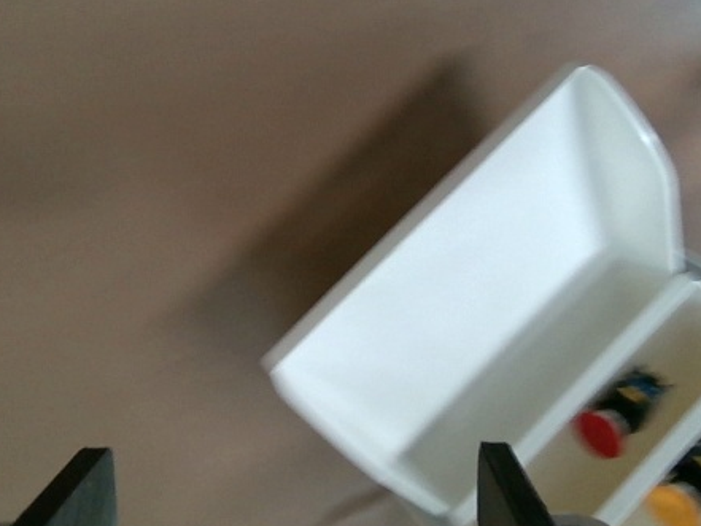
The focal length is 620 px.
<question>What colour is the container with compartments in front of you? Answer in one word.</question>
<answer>White</answer>
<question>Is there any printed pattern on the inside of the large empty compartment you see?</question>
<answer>No, the inside of the large compartment looks plain.</answer>
<question>What's the z-distance of the surface at (347, 86) from the camera (centimetres)? Reply in plain English.</question>
<answer>Its depth is about 37.0 cm.</answer>
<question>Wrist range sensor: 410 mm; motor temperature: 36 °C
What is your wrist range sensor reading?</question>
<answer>410 mm</answer>
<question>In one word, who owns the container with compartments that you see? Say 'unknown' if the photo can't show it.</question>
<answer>Unknown</answer>
